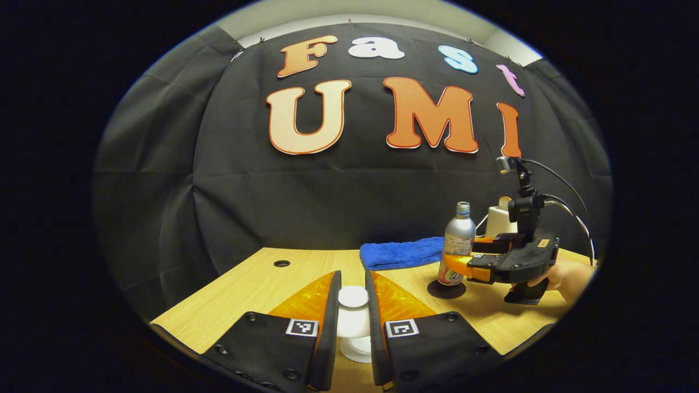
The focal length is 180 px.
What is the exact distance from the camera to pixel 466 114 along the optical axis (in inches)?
18.28

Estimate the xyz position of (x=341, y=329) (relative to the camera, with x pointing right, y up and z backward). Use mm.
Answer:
(-5, -82, -71)

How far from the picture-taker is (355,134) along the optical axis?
1.795ft

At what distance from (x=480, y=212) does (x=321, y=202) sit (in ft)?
2.027

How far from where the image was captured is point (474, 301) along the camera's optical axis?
0.230m

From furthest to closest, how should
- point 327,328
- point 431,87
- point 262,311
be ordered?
1. point 431,87
2. point 262,311
3. point 327,328

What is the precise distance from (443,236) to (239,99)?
1.026m

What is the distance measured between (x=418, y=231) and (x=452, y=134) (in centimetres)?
42.0

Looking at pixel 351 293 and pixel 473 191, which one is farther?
pixel 473 191

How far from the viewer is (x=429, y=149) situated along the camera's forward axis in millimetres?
530

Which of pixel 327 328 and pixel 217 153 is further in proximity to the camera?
pixel 217 153

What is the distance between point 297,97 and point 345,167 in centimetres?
35.2

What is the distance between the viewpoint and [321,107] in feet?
1.730

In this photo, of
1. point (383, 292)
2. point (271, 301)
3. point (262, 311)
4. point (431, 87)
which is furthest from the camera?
point (431, 87)

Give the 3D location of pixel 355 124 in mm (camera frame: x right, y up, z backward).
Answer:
(19, 288, -539)

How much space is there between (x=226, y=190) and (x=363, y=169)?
1.687 feet

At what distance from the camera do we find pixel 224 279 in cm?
33.2

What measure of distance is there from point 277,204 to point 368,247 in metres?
0.370

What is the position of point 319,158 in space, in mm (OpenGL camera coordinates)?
(-102, 155, -562)

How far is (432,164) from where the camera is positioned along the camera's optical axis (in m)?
0.535

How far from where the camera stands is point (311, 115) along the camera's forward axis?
533mm

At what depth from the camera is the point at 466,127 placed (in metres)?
0.475

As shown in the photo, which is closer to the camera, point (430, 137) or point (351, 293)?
point (351, 293)
